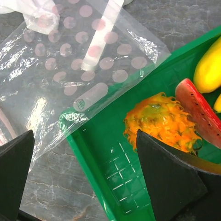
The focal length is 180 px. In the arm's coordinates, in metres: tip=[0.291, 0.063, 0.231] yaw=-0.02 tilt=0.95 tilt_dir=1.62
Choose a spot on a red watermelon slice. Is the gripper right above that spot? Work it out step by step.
Red watermelon slice: at (203, 113)
Where the gripper would land: (94, 130)
Offset right in the picture ≈ 0.180 m
Offset up in the picture ≈ 0.029 m
Picture right, in the arm's axes = (cos(yaw), sin(yaw)) = (cos(-0.02), sin(-0.02)) = (1.000, -0.020)
Picture up, in the arm's axes = (-sin(yaw), cos(yaw)) = (0.020, 1.000)
Move = offset right × picture right + offset up × picture up = 0.180 × (1.000, -0.020) + 0.029 × (0.020, 1.000) = (0.181, 0.025) m
Goal = tip + move = (0.291, 0.063) + (0.181, 0.025) = (0.472, 0.088) m
Distance to move = √(0.181² + 0.025²) = 0.183 m
Lined up (within 0.02 m)? 0.183 ≥ 0.02, so no
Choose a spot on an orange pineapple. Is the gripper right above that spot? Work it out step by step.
Orange pineapple: at (161, 120)
Where the gripper would land: (94, 130)
Offset right in the picture ≈ 0.099 m
Offset up in the picture ≈ 0.015 m
Picture right, in the arm's axes = (cos(yaw), sin(yaw)) = (cos(-0.02), sin(-0.02)) = (1.000, -0.020)
Picture up, in the arm's axes = (-sin(yaw), cos(yaw)) = (0.020, 1.000)
Move = offset right × picture right + offset up × picture up = 0.099 × (1.000, -0.020) + 0.015 × (0.020, 1.000) = (0.099, 0.013) m
Goal = tip + move = (0.291, 0.063) + (0.099, 0.013) = (0.390, 0.076) m
Distance to move = √(0.099² + 0.013²) = 0.100 m
Lined up (within 0.02 m)? 0.100 ≥ 0.02, so no
